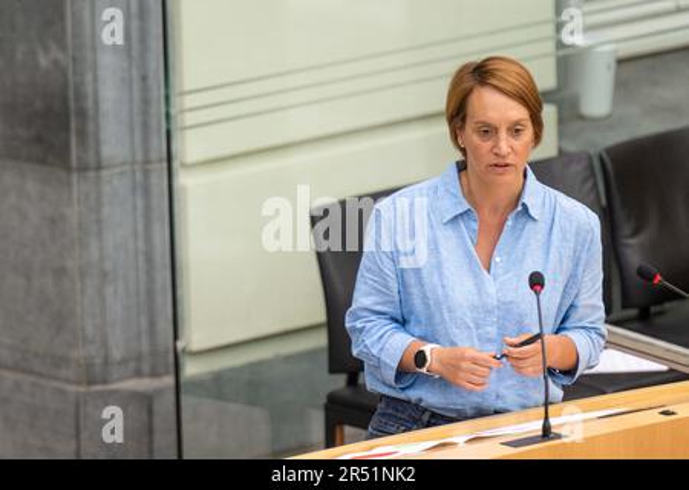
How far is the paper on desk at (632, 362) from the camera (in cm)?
897.8
